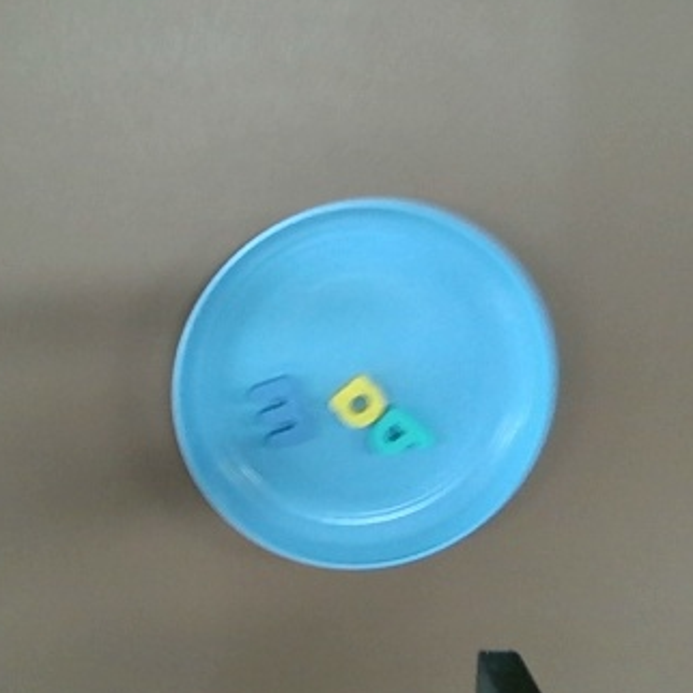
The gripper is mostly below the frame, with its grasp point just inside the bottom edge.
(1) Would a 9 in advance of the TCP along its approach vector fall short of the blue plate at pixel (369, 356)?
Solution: Yes
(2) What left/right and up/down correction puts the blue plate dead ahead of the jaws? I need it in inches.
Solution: 2.1 right, then 1.4 up
